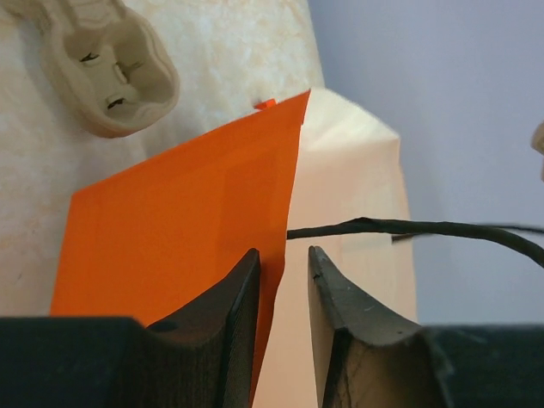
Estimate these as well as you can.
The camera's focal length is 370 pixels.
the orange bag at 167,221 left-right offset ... left: 6.7 cm
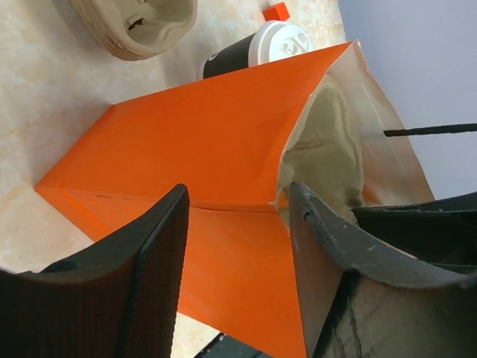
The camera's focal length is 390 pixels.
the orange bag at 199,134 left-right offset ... left: 2.2 cm
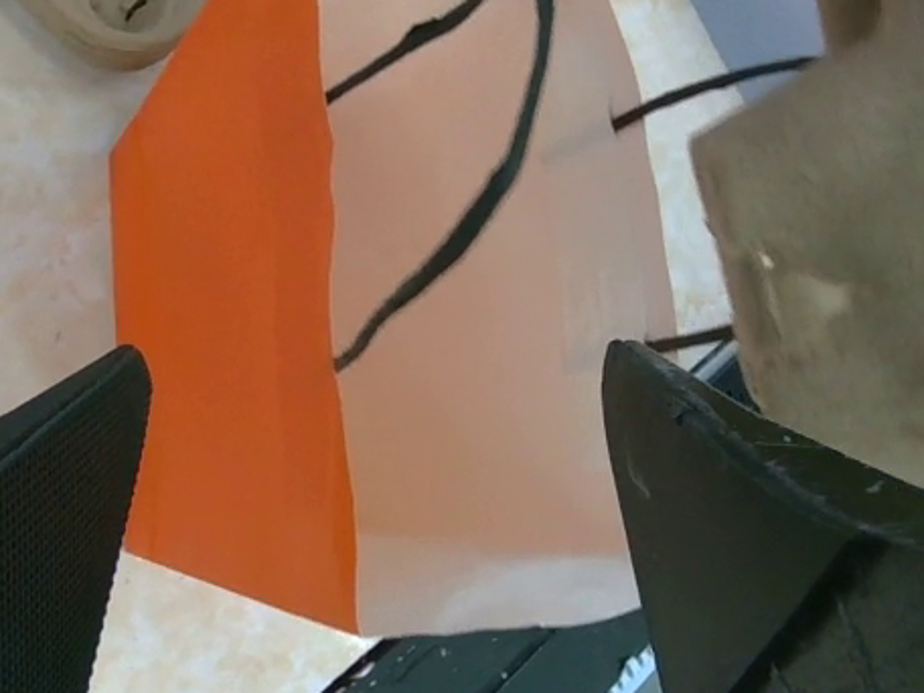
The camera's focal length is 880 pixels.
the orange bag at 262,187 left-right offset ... left: 3.4 cm
